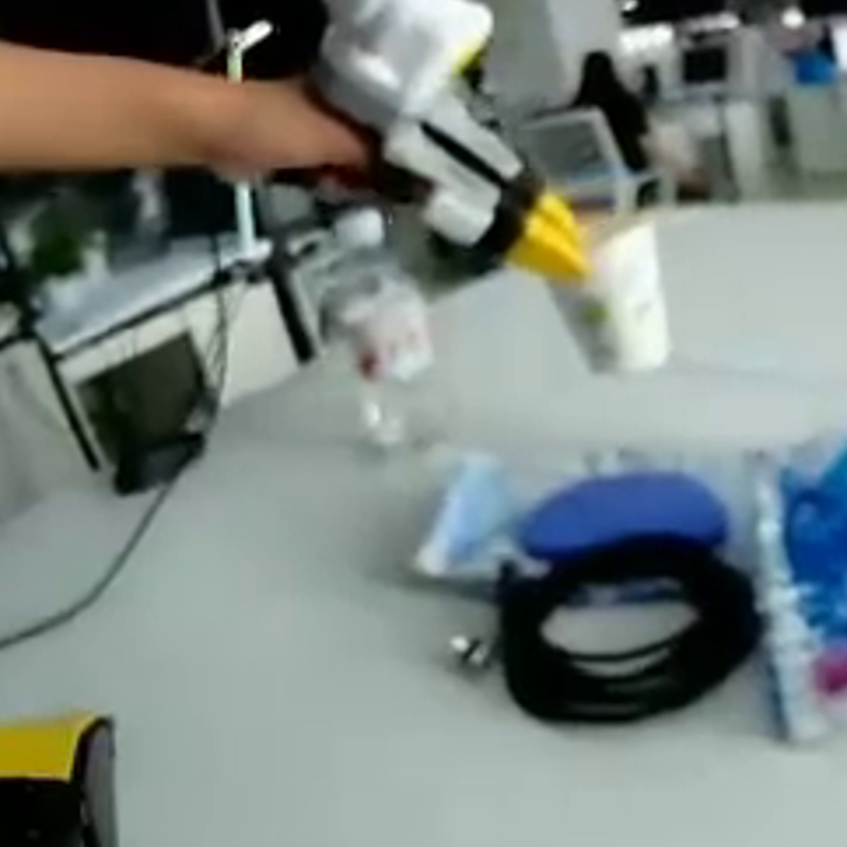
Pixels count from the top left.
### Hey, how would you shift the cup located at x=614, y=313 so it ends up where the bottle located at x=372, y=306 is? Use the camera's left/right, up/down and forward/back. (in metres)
Left: 0.155 m / up: 0.015 m / forward: 0.078 m

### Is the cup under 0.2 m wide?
Yep

